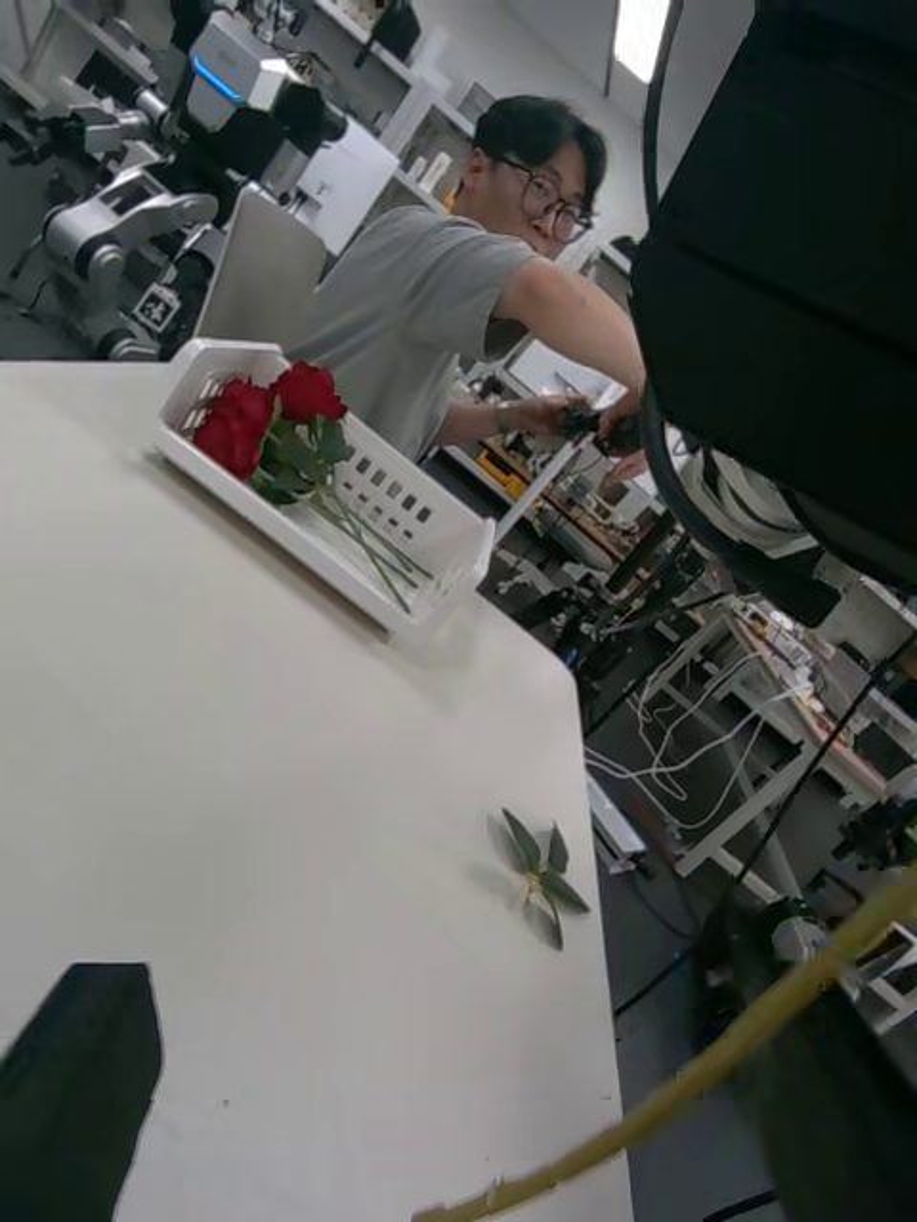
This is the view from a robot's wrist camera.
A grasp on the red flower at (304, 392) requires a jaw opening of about 6.5 cm.
